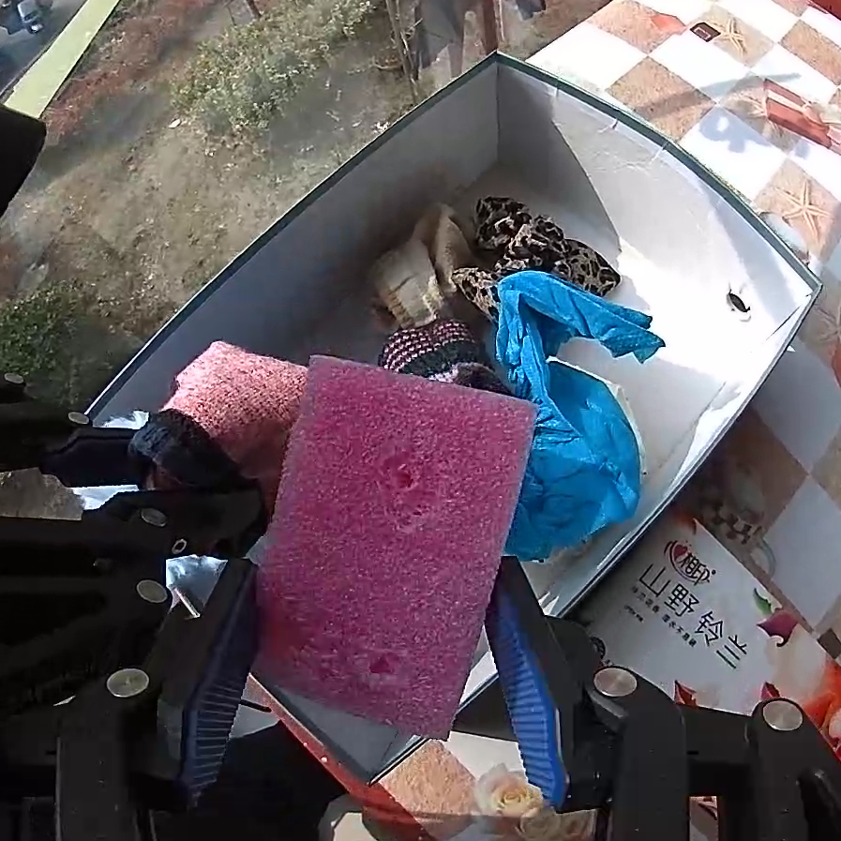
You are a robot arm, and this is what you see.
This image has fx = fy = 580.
Prompt: open gripper how much for the pink foam sponge seen at (397,523)? No need to be exact. Answer in a sentence.
Response: That'd be about 45 mm.

Prompt: Quick one: depth of the pink foam sponge seen at (397,523)? No need to be exact. Answer in a sentence.
Response: That's 106 mm.

